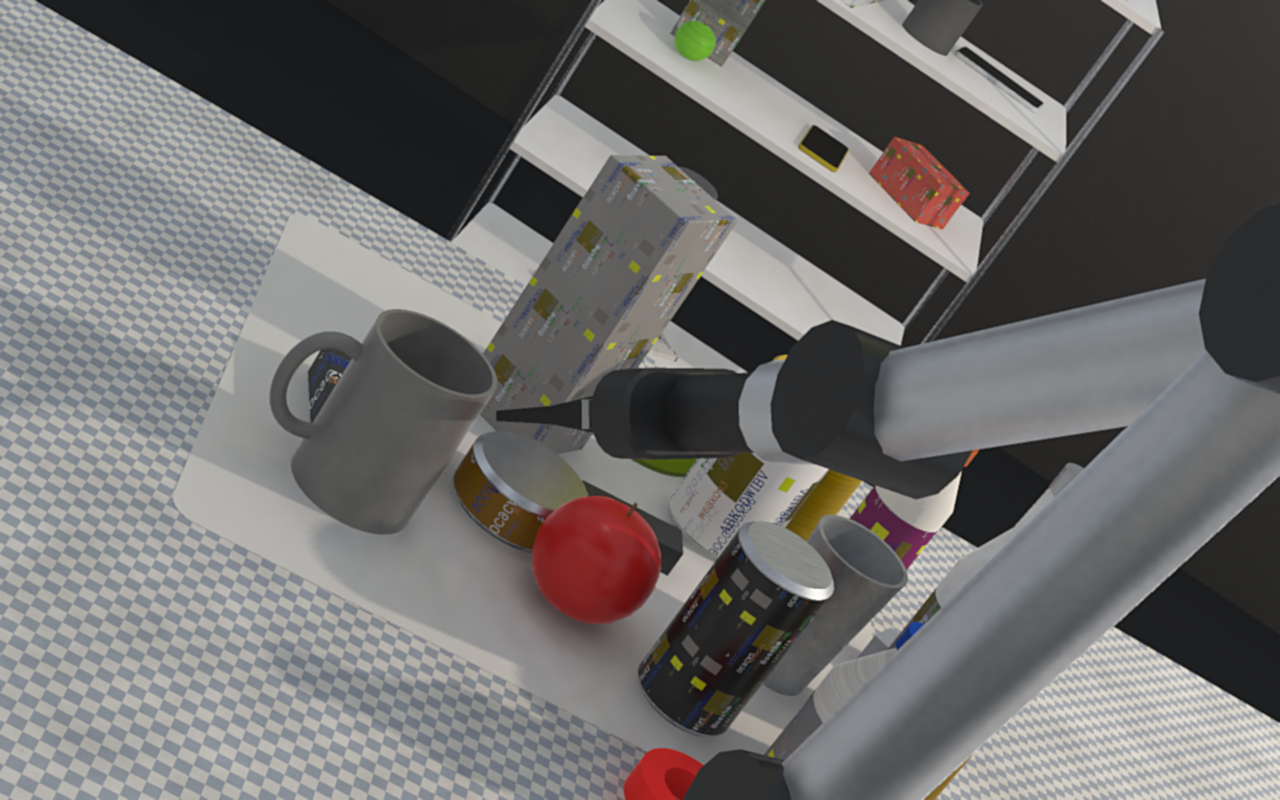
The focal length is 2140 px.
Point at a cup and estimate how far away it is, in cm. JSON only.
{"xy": [846, 601], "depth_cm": 132.9}
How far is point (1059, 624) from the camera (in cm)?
83.4
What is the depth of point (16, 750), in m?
0.953
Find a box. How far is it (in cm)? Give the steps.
Pixel: (603, 290)
Edge pixels: (539, 265), (653, 343)
Apparent size = √((653 - 539)² + (343 - 265)²) = 138 px
True size ≈ 9.5 cm
Depth = focal length · true size / apparent size = 2140 · 9.5 / 138 = 147.3 cm
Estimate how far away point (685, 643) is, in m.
1.254
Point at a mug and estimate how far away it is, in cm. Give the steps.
Pixel: (385, 417)
Edge pixels: (309, 497), (426, 316)
Apparent size = √((426 - 309)² + (497 - 316)²) = 216 px
True size ≈ 12.8 cm
Depth = focal length · true size / apparent size = 2140 · 12.8 / 216 = 126.8 cm
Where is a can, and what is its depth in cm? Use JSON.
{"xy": [513, 486], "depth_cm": 132.1}
